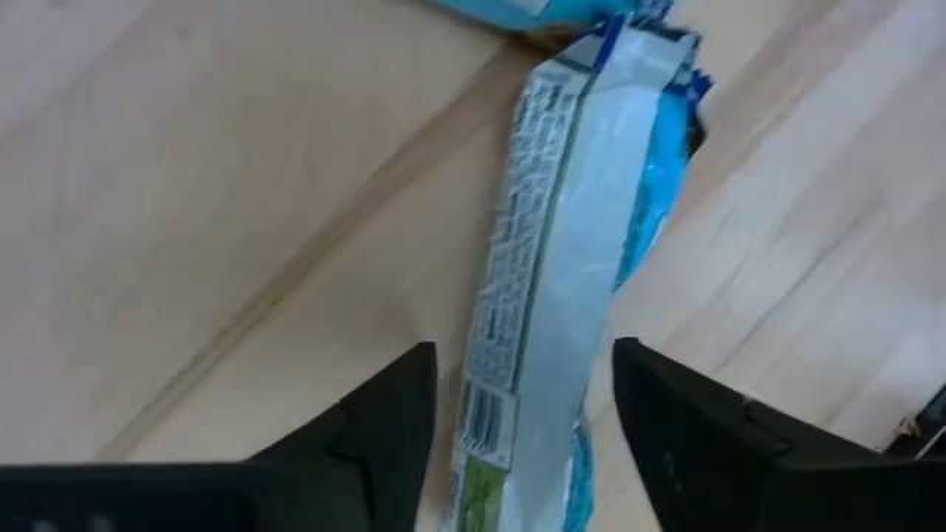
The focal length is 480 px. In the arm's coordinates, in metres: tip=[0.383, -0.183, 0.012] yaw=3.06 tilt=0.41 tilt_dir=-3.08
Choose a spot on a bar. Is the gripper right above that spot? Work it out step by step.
Bar: at (569, 281)
Where the gripper would land: (521, 354)
Offset right in the picture ≈ 0.003 m
Offset up in the picture ≈ 0.020 m
Picture right, in the arm's axes = (cos(yaw), sin(yaw)) = (cos(3.06), sin(3.06)) = (-0.997, 0.082)
Picture up, in the arm's axes = (-sin(yaw), cos(yaw)) = (-0.082, -0.997)
Move = offset right × picture right + offset up × picture up = 0.003 × (-0.997, 0.082) + 0.020 × (-0.082, -0.997) = (-0.005, -0.020) m
New position = tip + move = (0.383, -0.183) + (-0.005, -0.020) = (0.378, -0.203) m
Length of the move = √((-0.005)² + (-0.020)²) = 0.021 m
Lined up (within 0.02 m)? 0.021 ≥ 0.02, so no
